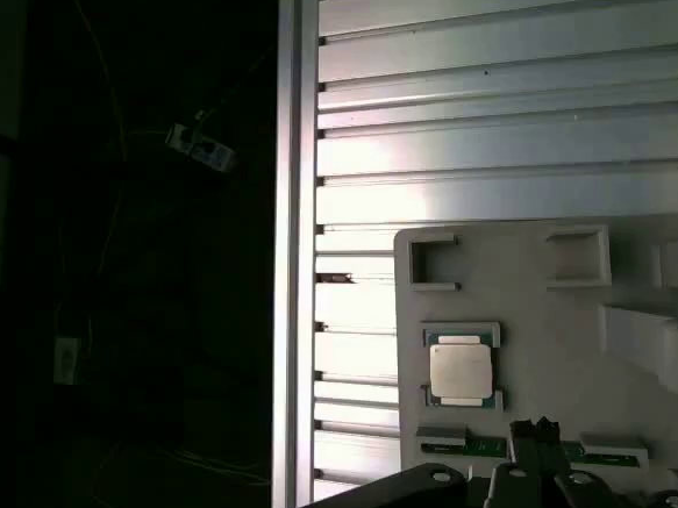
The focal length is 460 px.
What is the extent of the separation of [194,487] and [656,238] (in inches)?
52.95

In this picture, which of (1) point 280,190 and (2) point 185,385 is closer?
(1) point 280,190

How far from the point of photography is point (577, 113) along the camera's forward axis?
1.019ft

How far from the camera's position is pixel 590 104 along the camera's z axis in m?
0.308

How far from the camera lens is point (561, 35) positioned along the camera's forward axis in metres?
0.316

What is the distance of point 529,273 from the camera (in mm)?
310

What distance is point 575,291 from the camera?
11.78 inches

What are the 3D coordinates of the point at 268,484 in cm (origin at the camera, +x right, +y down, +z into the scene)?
(-18.8, 60.9, 120.5)

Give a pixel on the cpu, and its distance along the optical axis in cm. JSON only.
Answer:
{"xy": [461, 367], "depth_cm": 31.0}

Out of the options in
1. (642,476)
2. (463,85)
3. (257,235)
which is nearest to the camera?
(642,476)

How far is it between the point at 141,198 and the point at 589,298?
4.416 feet

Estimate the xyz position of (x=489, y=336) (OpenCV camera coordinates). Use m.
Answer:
(0.102, 0.056, 0.310)

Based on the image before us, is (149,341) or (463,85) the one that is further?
(149,341)

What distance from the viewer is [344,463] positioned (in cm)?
35.0

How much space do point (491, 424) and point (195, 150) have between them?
120.8 centimetres

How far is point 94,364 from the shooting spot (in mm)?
1416

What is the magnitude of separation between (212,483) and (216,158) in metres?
0.900

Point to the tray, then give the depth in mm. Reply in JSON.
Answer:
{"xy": [539, 312], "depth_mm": 307}

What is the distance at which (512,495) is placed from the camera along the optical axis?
0.315 ft
